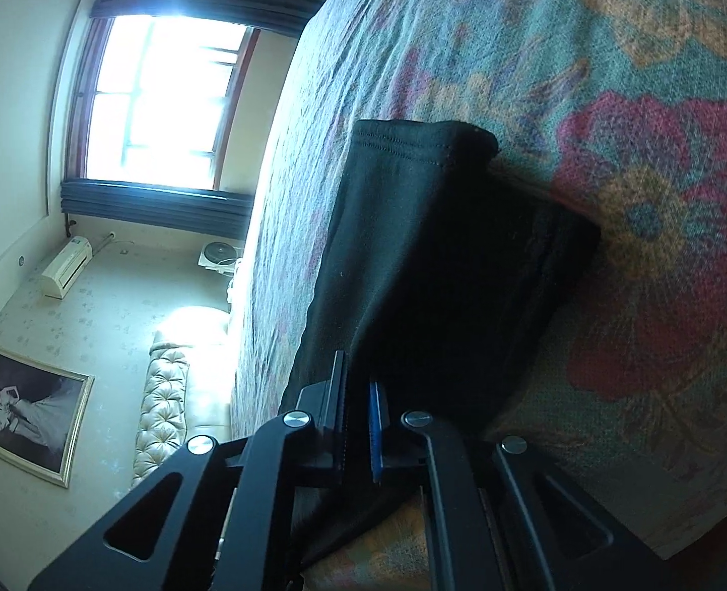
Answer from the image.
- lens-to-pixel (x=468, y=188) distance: 88 millimetres.
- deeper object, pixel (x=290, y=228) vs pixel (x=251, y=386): Pixel (x=251, y=386).
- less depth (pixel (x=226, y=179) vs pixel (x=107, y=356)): Pixel (x=107, y=356).
